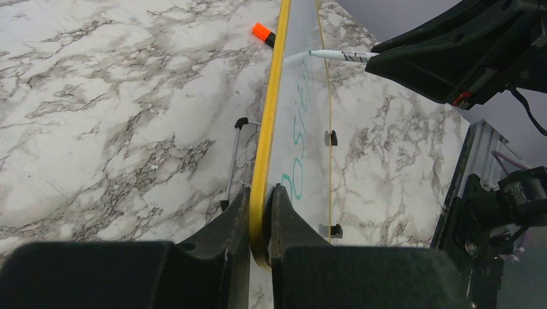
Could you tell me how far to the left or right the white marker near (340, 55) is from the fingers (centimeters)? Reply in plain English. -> Compared with the fingertips, the white marker near (340, 55) sits off to the side by 7.4 centimeters right.
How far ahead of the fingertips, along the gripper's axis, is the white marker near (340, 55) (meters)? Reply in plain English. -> The approach depth from the fingertips to the white marker near (340, 55) is about 0.177 meters.
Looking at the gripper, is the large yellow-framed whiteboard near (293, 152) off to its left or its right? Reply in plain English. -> Horizontally, the large yellow-framed whiteboard near (293, 152) is offset from the gripper to the right.
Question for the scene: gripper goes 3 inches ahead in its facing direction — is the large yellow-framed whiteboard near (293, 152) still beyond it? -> No.
